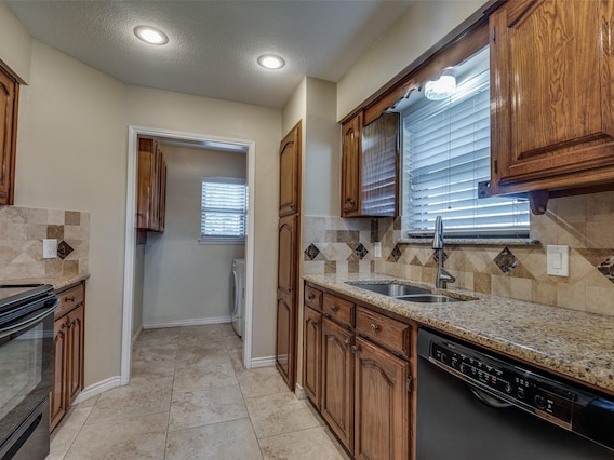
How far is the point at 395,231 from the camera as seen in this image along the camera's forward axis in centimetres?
233

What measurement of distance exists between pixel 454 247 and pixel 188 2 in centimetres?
200

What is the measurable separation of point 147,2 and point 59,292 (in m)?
1.72

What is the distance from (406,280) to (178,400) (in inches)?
73.0

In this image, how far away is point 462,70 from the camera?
5.60ft

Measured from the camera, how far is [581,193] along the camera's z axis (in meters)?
1.19

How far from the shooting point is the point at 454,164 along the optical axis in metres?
1.94

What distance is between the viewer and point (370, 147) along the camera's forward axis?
7.57ft

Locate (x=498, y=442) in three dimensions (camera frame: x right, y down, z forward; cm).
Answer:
(51, 57, 84)

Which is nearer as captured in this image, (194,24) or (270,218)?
(194,24)

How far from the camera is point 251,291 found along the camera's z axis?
2.86m

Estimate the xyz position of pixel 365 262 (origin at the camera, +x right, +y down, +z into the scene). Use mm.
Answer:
(473, 266, 2529)

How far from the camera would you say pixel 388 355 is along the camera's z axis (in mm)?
1326

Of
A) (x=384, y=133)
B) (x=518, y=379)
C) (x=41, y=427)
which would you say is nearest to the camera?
(x=518, y=379)

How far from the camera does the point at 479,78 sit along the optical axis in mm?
1713

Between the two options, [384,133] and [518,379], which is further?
[384,133]

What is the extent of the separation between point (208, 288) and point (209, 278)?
0.15m

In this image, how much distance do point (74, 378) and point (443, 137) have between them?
2.89 meters

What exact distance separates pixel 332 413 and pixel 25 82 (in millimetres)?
2820

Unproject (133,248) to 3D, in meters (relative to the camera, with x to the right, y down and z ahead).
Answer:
(-1.41, 0.15, 2.56)

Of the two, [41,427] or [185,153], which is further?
[185,153]

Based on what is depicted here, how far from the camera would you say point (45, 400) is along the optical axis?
5.29 feet

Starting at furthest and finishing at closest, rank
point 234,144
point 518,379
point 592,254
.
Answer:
point 234,144 → point 592,254 → point 518,379
